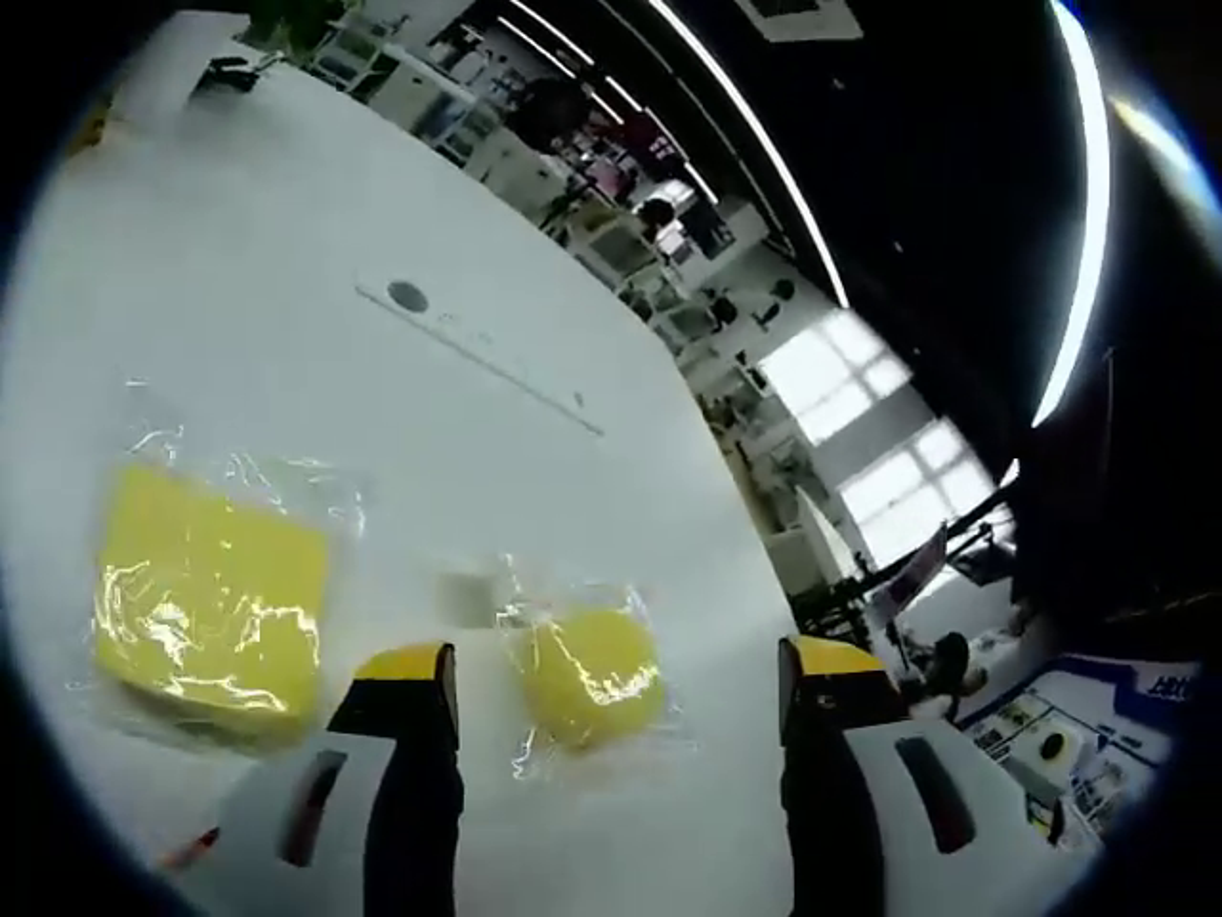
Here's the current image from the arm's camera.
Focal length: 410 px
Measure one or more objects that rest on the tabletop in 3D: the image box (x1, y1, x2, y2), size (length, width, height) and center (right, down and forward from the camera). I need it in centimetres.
- yellow sponge in plastic: [519, 608, 664, 749]; [7.2, 7.0, 3.8]; [-1.3, 12.2, 19.8] cm

